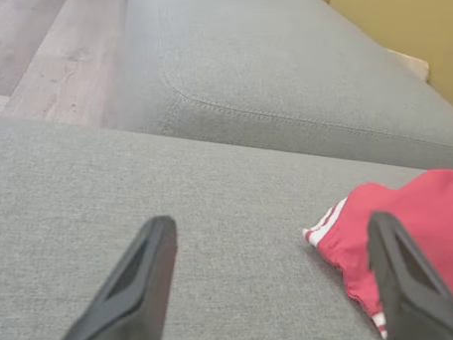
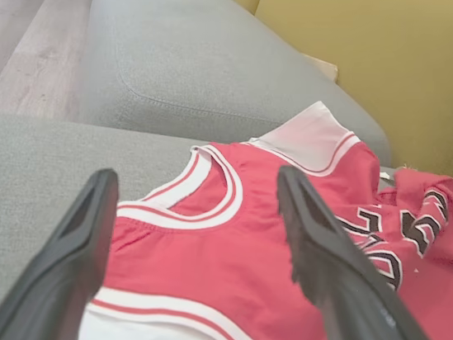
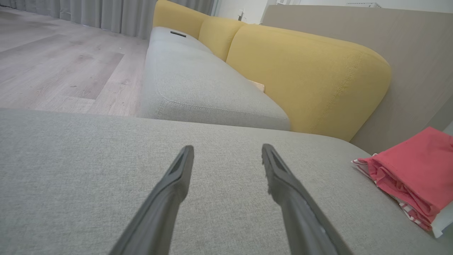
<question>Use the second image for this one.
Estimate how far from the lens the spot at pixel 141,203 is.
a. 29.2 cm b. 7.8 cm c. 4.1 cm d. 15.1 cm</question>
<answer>a</answer>
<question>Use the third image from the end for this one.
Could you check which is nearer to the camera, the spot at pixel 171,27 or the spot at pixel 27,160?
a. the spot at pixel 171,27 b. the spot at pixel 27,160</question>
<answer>b</answer>
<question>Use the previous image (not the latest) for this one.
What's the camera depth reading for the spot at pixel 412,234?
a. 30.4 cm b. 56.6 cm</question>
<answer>a</answer>
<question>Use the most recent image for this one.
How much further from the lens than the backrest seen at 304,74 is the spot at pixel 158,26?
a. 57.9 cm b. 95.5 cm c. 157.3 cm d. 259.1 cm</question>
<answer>c</answer>
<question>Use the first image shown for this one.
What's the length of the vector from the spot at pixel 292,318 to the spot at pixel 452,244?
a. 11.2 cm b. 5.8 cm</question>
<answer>a</answer>
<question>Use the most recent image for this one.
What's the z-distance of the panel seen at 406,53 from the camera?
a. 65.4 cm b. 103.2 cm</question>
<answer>a</answer>
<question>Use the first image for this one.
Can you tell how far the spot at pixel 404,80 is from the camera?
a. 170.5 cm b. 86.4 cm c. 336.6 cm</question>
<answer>b</answer>
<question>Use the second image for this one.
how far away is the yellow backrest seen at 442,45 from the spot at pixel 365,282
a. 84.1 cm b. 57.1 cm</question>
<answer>a</answer>
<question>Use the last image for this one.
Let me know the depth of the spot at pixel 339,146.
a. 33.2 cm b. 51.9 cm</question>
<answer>b</answer>
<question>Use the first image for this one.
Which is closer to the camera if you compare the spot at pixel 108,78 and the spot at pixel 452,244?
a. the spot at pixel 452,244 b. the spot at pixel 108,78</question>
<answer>a</answer>
